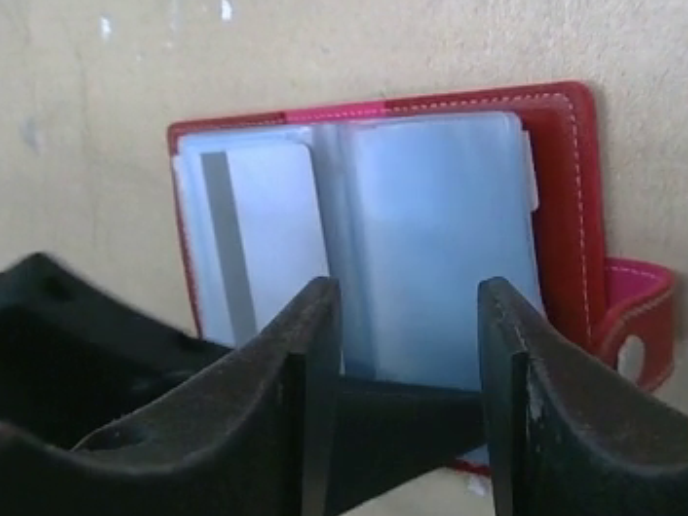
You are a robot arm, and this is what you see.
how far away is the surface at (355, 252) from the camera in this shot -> Looks like 21.7 centimeters.
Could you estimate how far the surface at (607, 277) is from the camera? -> 17.3 centimeters.
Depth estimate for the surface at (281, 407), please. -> Depth: 9.0 centimeters.
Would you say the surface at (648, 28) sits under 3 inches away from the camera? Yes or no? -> No
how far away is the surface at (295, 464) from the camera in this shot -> Its depth is about 9.5 centimeters.
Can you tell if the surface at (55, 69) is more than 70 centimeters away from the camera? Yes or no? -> No
